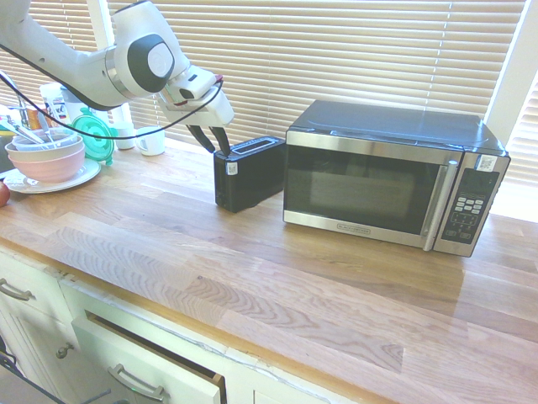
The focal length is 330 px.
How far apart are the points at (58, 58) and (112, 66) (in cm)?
7.9
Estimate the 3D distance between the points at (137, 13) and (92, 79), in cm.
13.2
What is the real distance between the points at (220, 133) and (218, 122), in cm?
5.3
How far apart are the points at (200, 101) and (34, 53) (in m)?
0.27
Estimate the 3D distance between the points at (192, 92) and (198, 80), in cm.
2.9
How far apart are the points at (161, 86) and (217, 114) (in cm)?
12.5
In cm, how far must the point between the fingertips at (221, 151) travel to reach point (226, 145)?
5.0
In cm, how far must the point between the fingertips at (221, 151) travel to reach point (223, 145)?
5.4
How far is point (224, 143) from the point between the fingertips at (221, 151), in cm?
5.8
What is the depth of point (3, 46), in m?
0.46
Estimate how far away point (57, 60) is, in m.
0.52
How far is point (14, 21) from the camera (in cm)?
39.5
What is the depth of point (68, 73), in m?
0.54
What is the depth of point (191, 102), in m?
0.66
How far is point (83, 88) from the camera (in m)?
0.57
